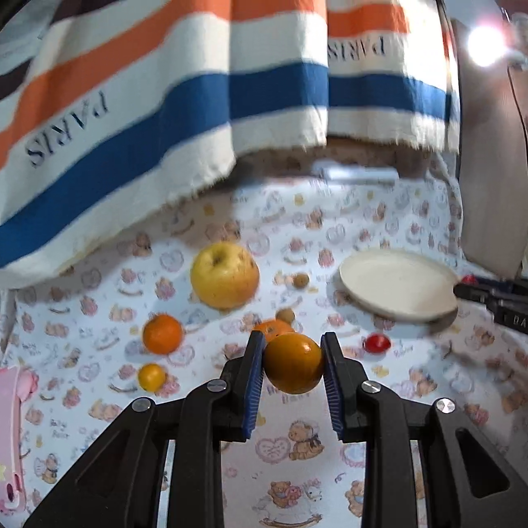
Query: Which direction, left or right, would a camera pan that heads toward the red fruit at <376, 343>?
Result: right
Query: Pushing the bear-print cloth at <76, 326> rightward: does that bring it nearer the image centre?
Result: yes
